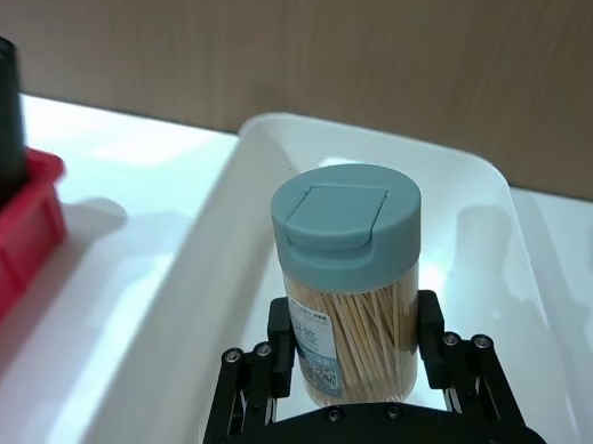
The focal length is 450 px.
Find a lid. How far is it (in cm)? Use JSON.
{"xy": [344, 218], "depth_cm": 12.2}
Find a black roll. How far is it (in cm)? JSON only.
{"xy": [5, 176], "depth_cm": 29.0}
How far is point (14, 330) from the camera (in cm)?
29.8
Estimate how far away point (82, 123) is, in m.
0.474
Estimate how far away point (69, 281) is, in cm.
33.2
